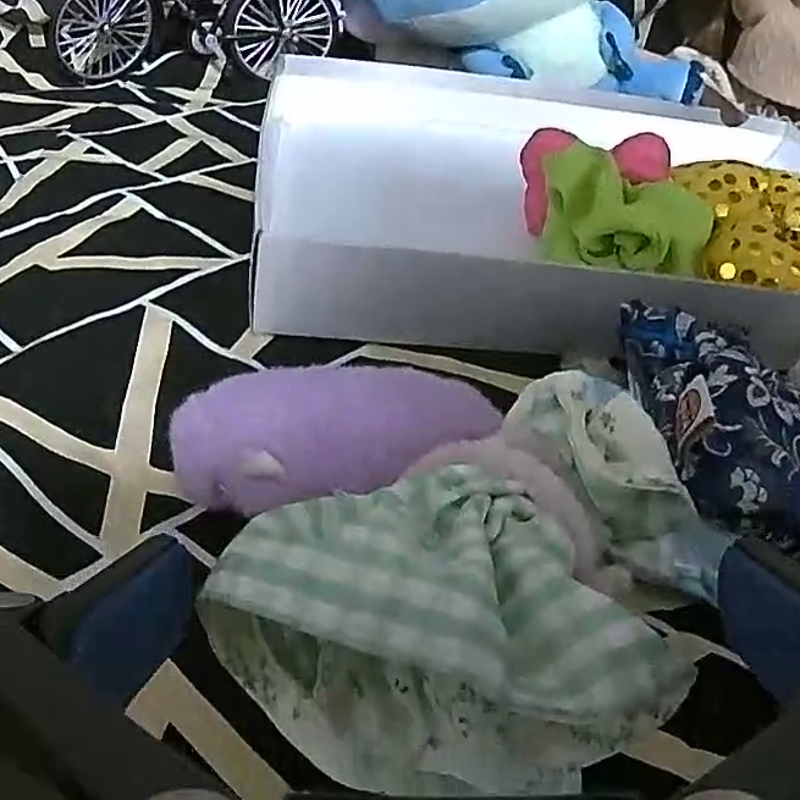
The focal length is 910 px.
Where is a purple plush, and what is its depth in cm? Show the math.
Location: (309, 432)
Opposite edges: (172, 460), (486, 397)
Span in pixels = √((486 − 172)² + (460 − 397)²) = 320 px
Actual span ≈ 7.8 cm
Distance = focal length × actual span ÷ span in pixels = 910 × 7.8 ÷ 320 = 22.2 cm
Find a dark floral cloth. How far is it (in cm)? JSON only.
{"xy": [749, 414], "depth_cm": 21.9}
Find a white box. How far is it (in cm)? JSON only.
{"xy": [346, 280], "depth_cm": 27.7}
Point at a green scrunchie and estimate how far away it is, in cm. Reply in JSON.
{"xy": [621, 213], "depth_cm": 31.3}
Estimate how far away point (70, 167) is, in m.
0.368
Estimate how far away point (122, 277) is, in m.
0.299
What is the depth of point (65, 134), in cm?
40.3
